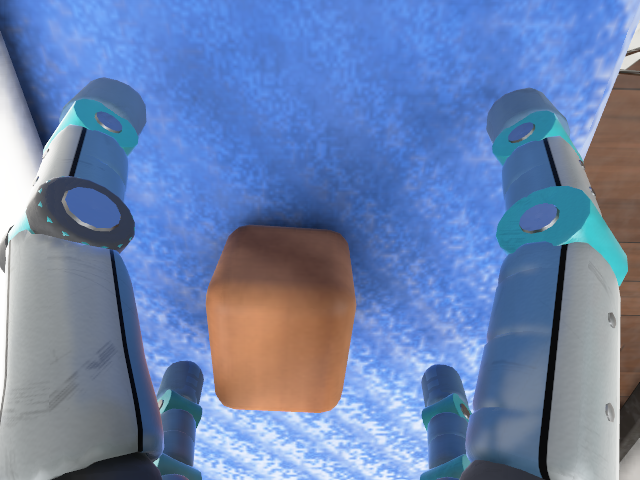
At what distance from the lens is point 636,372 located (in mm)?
1295

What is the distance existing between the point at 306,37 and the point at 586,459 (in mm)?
112

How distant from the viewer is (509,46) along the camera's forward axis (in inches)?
4.34

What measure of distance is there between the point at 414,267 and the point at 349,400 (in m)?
0.087

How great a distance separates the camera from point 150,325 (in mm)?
167

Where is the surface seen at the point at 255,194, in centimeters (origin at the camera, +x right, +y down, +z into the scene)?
(-2.3, -1.6, 13.4)

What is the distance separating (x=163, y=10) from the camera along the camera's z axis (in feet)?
0.345

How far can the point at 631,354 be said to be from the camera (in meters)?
1.248

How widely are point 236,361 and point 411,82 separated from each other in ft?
0.330

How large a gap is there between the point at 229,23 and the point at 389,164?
6.5 cm

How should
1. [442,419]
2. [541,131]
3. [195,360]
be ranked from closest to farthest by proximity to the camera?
[541,131] < [442,419] < [195,360]

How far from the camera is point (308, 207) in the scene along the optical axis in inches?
5.40

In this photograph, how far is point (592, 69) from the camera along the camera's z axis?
11.4cm

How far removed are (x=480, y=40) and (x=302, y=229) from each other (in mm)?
80

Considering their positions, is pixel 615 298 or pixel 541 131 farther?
pixel 541 131

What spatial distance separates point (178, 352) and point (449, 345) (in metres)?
0.127

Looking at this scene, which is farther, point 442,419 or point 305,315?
point 442,419

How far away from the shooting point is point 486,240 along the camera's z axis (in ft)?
0.475

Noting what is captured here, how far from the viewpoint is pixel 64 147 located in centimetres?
6.7

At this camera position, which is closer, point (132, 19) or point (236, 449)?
point (132, 19)

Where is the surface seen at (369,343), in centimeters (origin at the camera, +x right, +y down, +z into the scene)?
(2.3, 4.8, 17.3)

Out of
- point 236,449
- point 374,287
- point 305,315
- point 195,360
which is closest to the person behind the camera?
point 305,315

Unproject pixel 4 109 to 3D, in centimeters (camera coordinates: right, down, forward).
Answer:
(-9.0, -3.7, 10.7)
